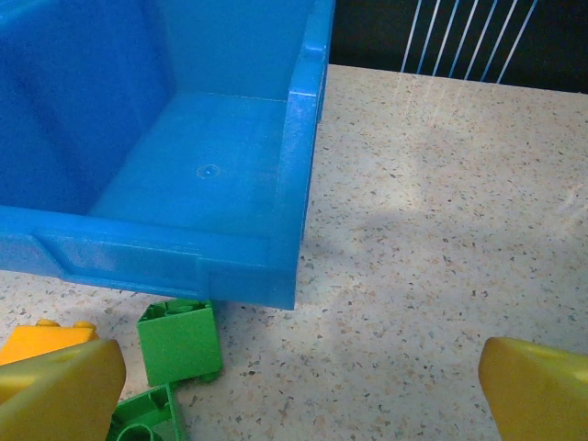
**Suppose the green lego at column 178, row 337 was accidentally set down in the yellow lego at column 46, row 337's spot. To return it, should it go right or left in this view?**
right

**If the gripper must move away from the green lego at column 178, row 337, should it shift left or right in this view?**
right

**Is the strip of image to the left of the yellow lego at column 46, row 337 wider than the strip to its right?**
no

